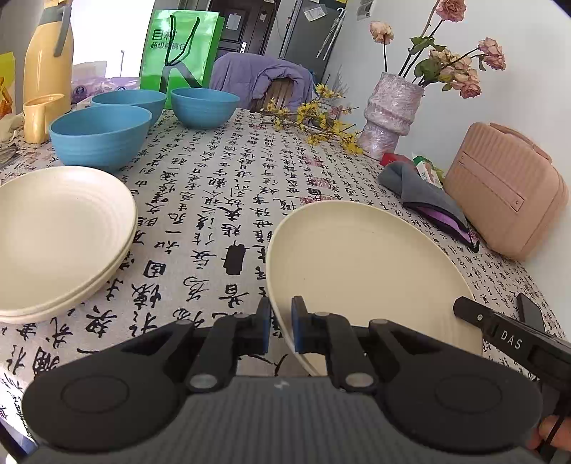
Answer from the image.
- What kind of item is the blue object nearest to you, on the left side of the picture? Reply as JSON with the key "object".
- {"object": "bowl"}
- Is the spot at 388,145 or is the spot at 299,45 the farther one from the camera?
- the spot at 299,45
- The spot at 389,114 farther than the green bag at 178,50 by (cm)?
- 9.8 centimeters
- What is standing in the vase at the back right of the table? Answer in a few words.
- Pink flowers
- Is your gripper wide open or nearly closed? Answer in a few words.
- Nearly closed
- In this picture, how far from the camera is the spot at 163,334 (cm)?
- 8.1 centimeters
- What's the camera depth reading for the cream plate at 364,271 (cm)?
- 22.6 centimeters
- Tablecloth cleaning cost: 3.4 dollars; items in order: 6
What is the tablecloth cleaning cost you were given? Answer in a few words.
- 3.4 dollars
